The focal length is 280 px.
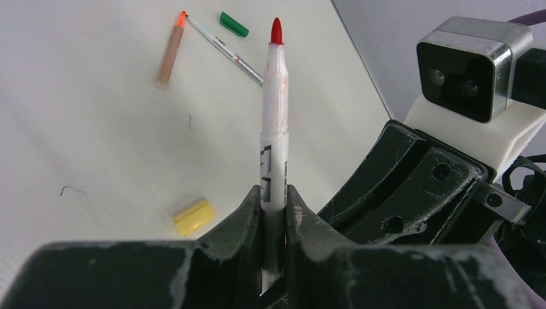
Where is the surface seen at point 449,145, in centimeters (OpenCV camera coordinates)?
(9.1, -0.5, 14.6)

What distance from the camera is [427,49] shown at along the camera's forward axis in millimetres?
135

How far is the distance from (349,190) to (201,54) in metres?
0.271

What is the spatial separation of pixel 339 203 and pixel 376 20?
53.7 cm

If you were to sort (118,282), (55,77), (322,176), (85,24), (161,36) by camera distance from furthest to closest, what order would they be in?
(322,176) → (161,36) → (85,24) → (55,77) → (118,282)

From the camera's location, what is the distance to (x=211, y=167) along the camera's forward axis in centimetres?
32.3

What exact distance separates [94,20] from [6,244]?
0.709ft

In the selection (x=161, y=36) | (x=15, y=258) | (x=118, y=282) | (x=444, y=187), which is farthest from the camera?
(x=161, y=36)

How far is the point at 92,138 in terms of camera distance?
0.851ft

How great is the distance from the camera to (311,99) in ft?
1.437

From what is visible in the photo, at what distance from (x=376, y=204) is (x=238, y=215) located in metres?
0.082

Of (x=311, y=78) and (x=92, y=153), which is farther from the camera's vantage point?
(x=311, y=78)

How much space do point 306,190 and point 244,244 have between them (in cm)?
33.2

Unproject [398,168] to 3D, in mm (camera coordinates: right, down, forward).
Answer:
(63, 7, 145)

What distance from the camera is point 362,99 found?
0.515m

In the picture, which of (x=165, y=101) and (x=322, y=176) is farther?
(x=322, y=176)

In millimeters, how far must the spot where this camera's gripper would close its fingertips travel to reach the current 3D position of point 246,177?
202

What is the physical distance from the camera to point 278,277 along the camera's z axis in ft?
0.375

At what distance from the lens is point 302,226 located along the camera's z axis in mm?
89

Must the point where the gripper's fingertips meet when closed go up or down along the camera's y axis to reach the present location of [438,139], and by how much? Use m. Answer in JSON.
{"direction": "up", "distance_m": 0.027}

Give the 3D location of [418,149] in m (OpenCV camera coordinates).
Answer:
(0.074, -0.003, 0.144)

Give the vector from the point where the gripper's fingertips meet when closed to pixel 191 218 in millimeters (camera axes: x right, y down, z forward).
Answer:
(-86, 46, 136)

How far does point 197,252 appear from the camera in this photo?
3.8 centimetres

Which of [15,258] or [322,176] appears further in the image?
[322,176]

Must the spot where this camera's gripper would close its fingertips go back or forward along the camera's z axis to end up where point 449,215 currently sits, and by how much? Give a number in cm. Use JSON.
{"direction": "back", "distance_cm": 2.0}

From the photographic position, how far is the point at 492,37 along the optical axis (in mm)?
120

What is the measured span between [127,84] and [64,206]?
0.427 feet
